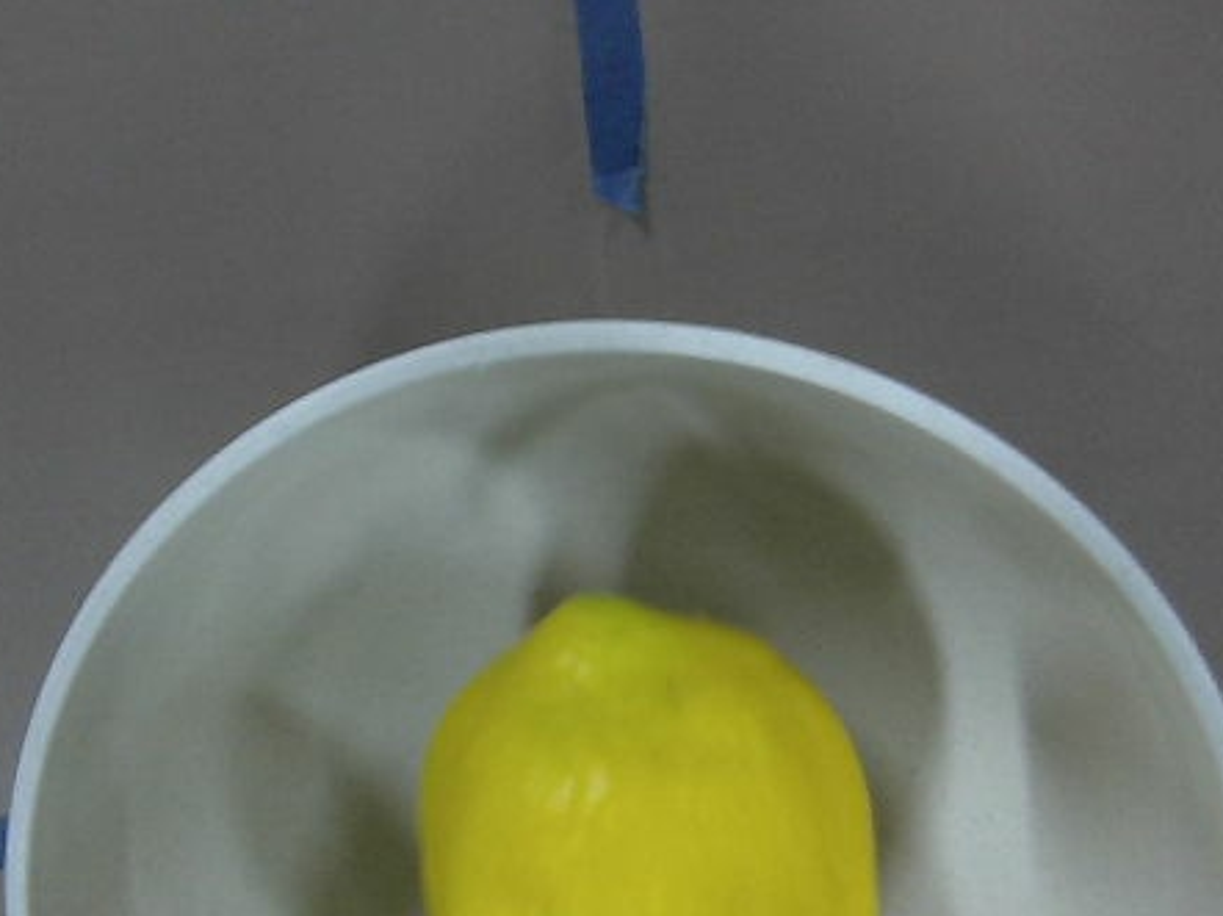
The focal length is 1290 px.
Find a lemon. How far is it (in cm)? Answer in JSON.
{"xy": [651, 898], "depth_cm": 16.6}
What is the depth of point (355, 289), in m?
0.21
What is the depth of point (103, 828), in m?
0.17
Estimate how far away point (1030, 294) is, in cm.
20.1
